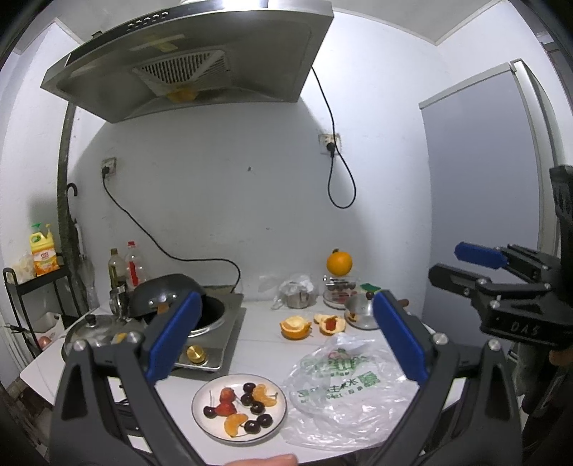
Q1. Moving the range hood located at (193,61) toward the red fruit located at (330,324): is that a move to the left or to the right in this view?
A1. Right.

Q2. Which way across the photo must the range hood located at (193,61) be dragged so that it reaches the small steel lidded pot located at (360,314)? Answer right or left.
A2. Right.

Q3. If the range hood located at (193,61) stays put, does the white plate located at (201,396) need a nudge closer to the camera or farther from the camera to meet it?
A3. Farther.

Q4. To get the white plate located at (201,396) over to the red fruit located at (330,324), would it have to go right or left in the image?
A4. Right.

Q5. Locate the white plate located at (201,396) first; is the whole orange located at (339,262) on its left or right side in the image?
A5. Right.

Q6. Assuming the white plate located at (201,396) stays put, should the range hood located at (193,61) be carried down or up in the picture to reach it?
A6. Down.

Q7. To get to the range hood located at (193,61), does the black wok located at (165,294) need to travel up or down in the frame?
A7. Up.

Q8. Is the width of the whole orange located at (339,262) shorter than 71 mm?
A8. No.

